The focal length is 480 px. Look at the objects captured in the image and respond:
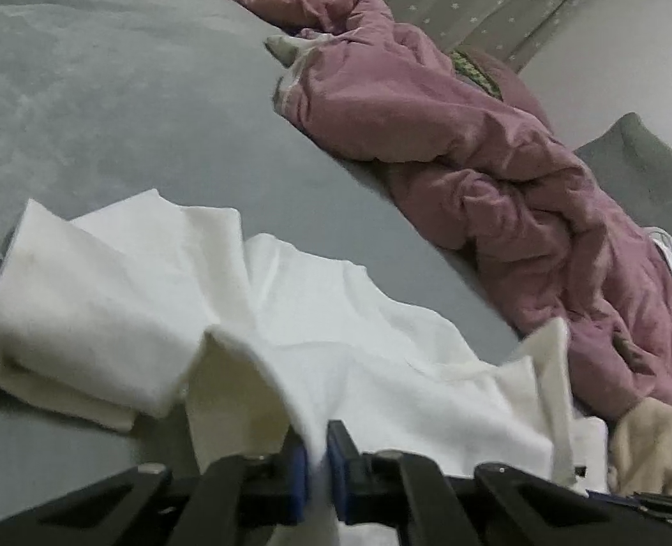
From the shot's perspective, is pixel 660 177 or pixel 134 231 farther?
pixel 660 177

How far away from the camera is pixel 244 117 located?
1.705 ft

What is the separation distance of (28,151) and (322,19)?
35.03 inches

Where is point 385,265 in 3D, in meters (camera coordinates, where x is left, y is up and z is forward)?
(-0.051, 0.008, 0.488)

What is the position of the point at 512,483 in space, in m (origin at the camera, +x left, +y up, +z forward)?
(-0.034, -0.039, 0.079)

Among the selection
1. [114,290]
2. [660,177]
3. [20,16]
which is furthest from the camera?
[660,177]

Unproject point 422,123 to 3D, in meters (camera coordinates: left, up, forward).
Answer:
(-0.109, 0.190, 0.574)

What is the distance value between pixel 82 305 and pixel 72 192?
0.469 ft

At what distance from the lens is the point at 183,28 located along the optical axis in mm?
621

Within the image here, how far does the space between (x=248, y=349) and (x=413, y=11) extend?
2703mm

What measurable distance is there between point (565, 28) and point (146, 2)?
2805 mm

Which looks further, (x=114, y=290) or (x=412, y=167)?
(x=412, y=167)

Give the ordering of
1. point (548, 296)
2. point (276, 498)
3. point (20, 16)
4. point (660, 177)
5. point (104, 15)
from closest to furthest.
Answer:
point (276, 498) → point (20, 16) → point (104, 15) → point (548, 296) → point (660, 177)

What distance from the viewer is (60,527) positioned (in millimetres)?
58

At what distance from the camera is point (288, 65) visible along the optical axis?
80.6 centimetres

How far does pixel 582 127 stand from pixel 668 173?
66.2cm

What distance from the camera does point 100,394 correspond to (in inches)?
6.90

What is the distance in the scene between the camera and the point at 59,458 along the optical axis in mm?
159

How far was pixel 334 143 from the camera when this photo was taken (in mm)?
608

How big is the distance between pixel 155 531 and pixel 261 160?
1.416ft

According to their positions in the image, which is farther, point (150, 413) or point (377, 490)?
point (150, 413)

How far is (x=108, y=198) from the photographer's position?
11.32 inches

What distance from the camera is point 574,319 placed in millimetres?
604
